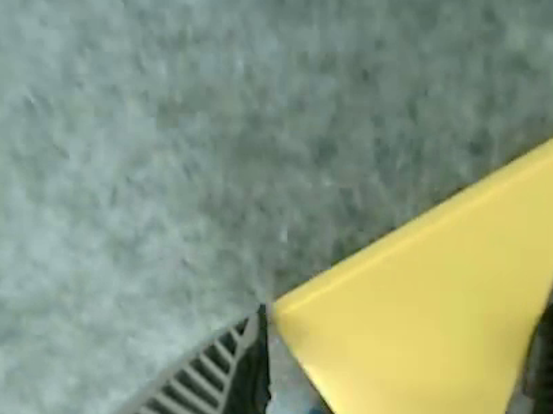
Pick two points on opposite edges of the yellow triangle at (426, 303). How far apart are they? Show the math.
True size: about 4.0 cm
Edge pixels: (333, 268), (528, 341)
Size in pixels = sqrt((528 - 333)^2 + (341 - 268)^2) = 208 px
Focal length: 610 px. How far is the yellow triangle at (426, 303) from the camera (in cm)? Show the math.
Depth = focal length * true size / size in pixels = 610 * 4.0 / 208 = 11.7 cm
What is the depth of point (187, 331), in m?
0.133
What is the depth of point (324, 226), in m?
0.127
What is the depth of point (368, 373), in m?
0.121
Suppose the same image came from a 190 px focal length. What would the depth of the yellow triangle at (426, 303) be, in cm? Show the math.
Depth = focal length * true size / size in pixels = 190 * 4.0 / 208 = 3.7 cm
